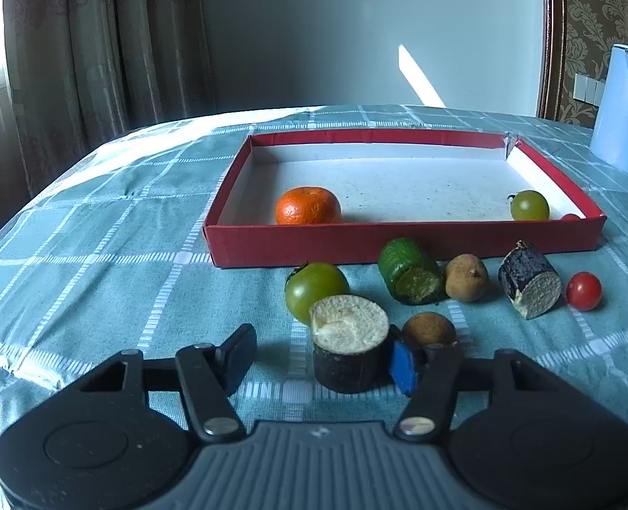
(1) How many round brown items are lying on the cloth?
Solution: There are two round brown items on the cloth.
(2) Find the distance between the green tomato at 530,206 and the camera. Round it. Spell it out.
Solution: nine inches
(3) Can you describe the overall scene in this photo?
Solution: A table with a blue and white checked cloth holds a shallow red-rimmed box and an assortment of fruit and vegetable pieces. A black gripper reaches in from the bottom of the view. Behind the table are a curtain and a pale wall with a streak of sunlight.
(4) How far from the camera would you say the spot at 290,3 is? Round it. Spell it out.
Solution: thirty-six inches
(5) I need to know which is nearer the camera, the red box at 359,241 or the spot at 249,76.
Solution: the red box at 359,241
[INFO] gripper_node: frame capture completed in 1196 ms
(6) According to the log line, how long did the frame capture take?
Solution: The frame capture took 1196 ms.
(7) For this image, determine the depth of the mandarin at 309,207. Round it. Spell it out.
Solution: eight inches
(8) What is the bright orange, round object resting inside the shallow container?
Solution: It is a mandarin or similar small orange citrus fruit.
